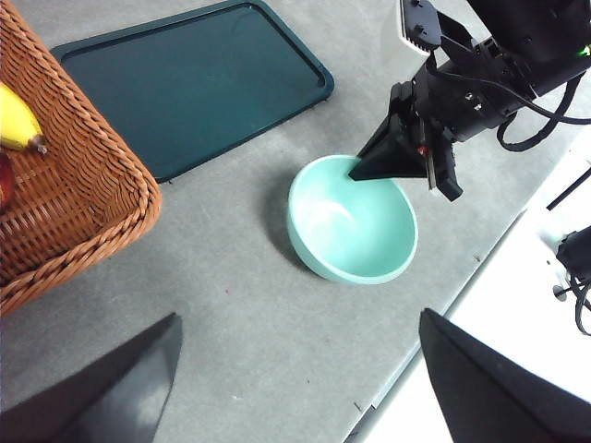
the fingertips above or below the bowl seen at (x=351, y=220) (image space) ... below
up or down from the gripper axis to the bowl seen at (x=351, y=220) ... down
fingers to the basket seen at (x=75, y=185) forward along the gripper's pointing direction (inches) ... 8.3
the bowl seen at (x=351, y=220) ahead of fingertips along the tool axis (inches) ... 11.5
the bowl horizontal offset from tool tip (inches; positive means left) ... -1.9
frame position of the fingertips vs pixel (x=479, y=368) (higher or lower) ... higher
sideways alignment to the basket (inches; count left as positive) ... +7.0
